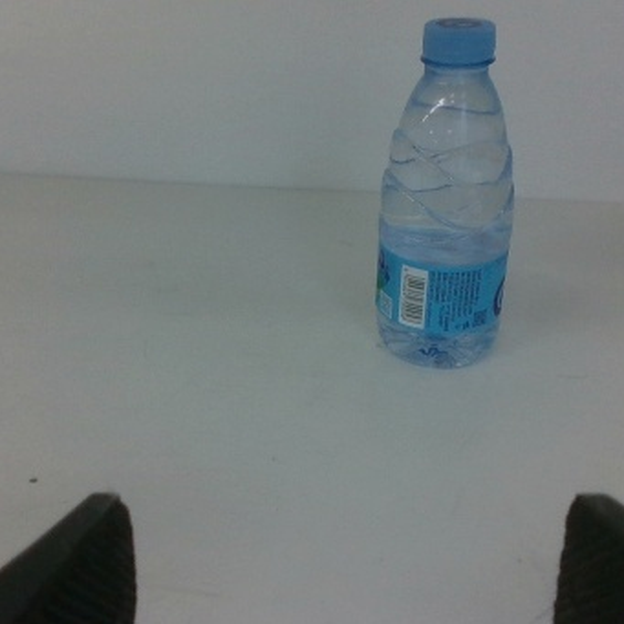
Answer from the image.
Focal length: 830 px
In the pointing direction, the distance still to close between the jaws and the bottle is eleven inches.
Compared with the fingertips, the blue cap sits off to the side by two inches to the right.
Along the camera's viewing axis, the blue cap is fourteen inches out.
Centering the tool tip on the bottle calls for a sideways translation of two inches to the right.
